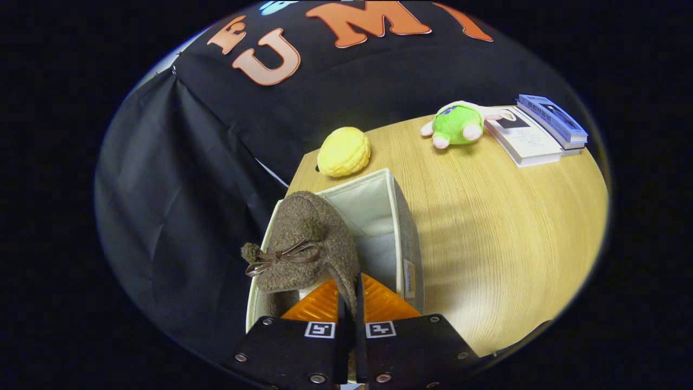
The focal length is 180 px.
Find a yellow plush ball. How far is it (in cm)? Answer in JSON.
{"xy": [345, 150], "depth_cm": 43.5}
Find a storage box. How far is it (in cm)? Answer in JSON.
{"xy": [366, 199], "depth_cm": 23.8}
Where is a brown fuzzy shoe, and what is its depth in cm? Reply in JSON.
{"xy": [311, 247], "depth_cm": 13.6}
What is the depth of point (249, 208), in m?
0.814
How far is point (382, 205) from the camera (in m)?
0.245
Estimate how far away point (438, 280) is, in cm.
23.6
